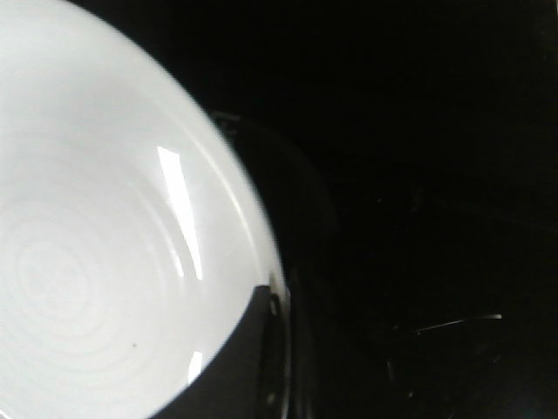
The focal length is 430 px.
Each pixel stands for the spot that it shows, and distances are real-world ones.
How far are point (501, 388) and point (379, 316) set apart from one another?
51 mm

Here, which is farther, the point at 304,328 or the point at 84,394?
the point at 84,394

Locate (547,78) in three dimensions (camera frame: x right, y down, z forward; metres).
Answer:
(0.101, -0.045, 0.161)

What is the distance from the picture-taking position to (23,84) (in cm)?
13.4

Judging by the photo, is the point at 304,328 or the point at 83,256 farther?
the point at 83,256

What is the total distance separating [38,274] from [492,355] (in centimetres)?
16.8

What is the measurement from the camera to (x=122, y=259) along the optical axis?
0.467 feet

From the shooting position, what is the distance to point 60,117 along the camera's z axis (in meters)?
0.136

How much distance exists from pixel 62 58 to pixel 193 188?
5.2 cm

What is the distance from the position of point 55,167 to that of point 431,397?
16.2 cm

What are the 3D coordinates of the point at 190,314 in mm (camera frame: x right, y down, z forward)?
(-28, 38, 141)

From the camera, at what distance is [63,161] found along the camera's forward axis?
5.54 inches

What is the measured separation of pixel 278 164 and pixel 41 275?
9.7 cm

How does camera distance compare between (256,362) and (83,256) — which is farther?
(83,256)

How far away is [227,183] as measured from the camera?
122 mm

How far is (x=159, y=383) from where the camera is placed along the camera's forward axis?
0.143 metres

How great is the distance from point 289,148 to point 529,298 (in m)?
0.109

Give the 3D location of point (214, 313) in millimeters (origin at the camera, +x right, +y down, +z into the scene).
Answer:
(-19, 36, 136)

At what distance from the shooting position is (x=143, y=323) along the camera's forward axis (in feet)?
0.473

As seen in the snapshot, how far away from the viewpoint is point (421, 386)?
6.71 inches

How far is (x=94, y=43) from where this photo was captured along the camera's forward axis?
0.387ft

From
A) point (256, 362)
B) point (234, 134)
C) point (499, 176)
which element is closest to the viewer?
point (256, 362)

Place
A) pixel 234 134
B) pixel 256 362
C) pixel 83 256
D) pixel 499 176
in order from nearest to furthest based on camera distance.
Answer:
pixel 256 362 → pixel 83 256 → pixel 499 176 → pixel 234 134
